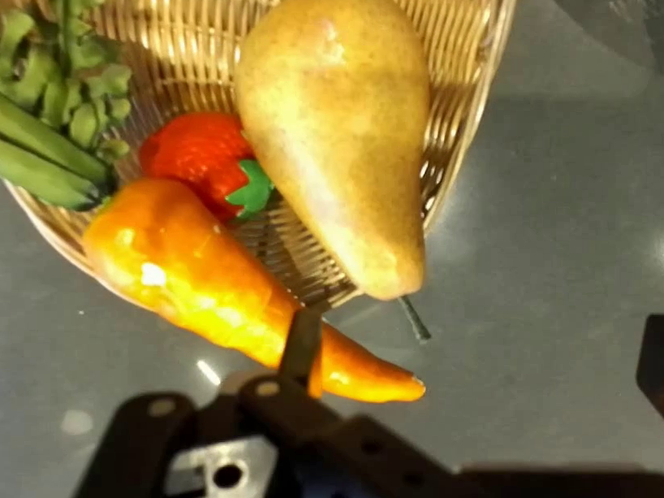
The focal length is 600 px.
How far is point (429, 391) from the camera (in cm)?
34.7
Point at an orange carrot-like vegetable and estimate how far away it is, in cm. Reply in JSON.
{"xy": [196, 282], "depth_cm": 18.5}
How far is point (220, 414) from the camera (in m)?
0.114
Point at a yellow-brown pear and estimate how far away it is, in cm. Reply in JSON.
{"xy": [342, 126], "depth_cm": 17.4}
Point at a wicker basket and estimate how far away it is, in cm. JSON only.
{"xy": [180, 30], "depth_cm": 22.0}
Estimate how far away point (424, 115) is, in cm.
19.0
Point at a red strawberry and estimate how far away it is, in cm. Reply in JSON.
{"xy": [191, 156], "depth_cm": 20.6}
